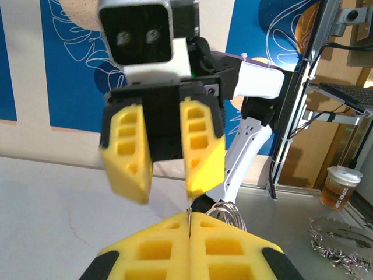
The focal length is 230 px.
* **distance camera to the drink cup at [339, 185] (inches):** 29.2
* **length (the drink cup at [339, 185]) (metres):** 0.143
